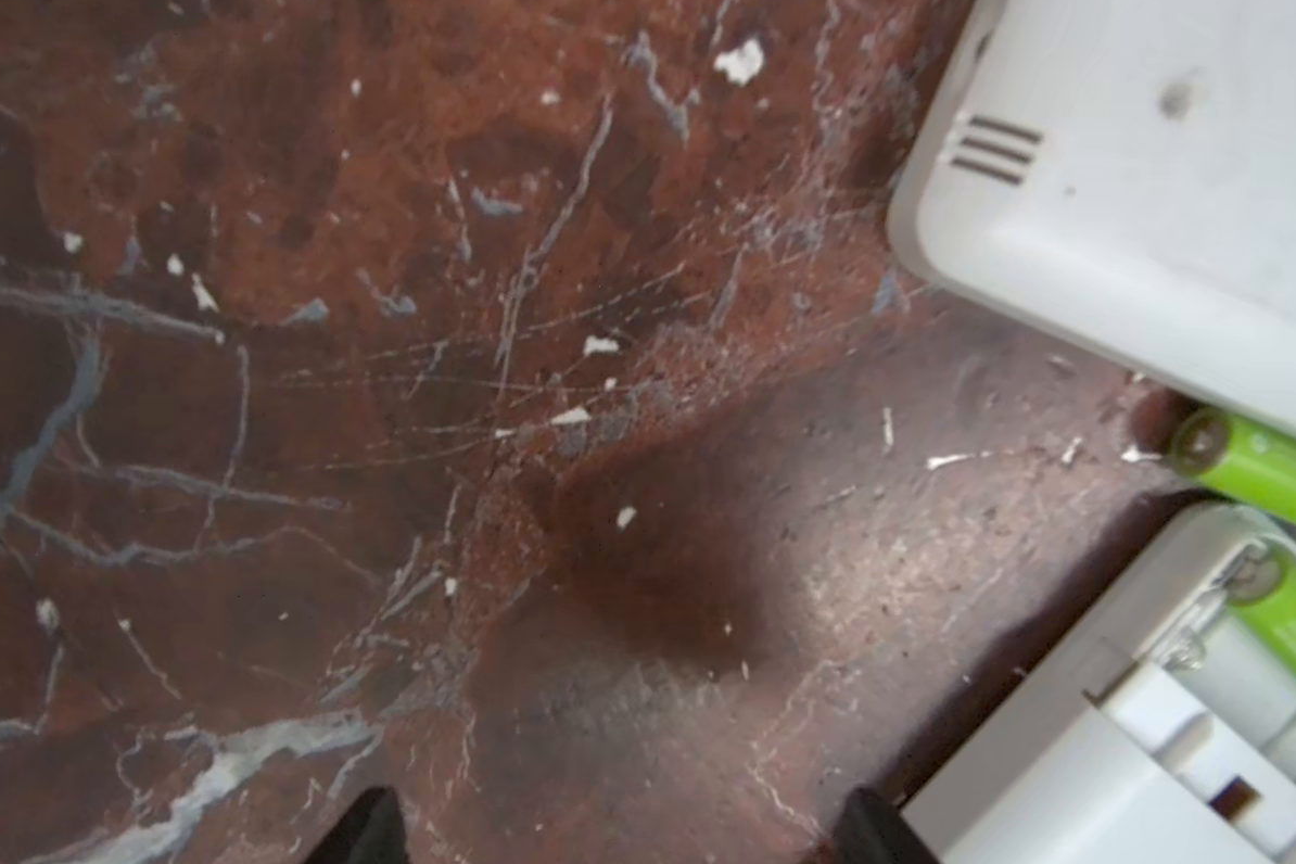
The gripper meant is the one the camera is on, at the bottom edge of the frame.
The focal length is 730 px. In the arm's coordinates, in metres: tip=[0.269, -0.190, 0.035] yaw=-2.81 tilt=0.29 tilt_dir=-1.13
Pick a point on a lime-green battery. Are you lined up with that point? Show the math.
Lime-green battery: at (1280, 604)
Where the gripper would land: (620, 708)
Error right in the image ≈ 0.092 m
Error up in the image ≈ 0.024 m
Image right, in the arm's axes = (cos(yaw), sin(yaw)) = (cos(-2.81), sin(-2.81)) = (-0.946, -0.326)
Image up, in the arm's axes = (-sin(yaw), cos(yaw)) = (0.326, -0.946)
Move = error right * image right + error up * image up = 0.092 * (-0.946, -0.326) + 0.024 * (0.326, -0.946) = (-0.079, -0.053) m
Goal = tip + move = (0.269, -0.190) + (-0.079, -0.053) = (0.190, -0.243) m
Distance to move = sqrt((-0.079)^2 + (-0.053)^2) = 0.095 m
Lined up (within 0.02 m)? 0.095 >= 0.02, so no
